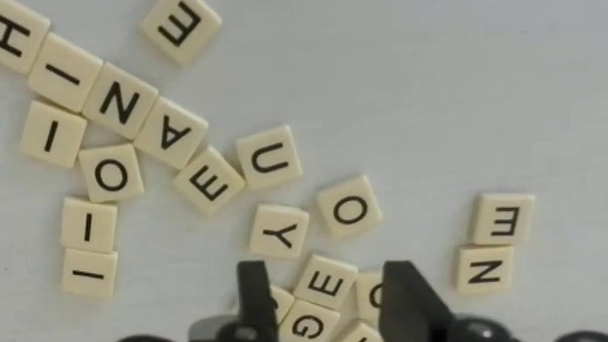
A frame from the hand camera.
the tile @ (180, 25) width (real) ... 1.9 cm
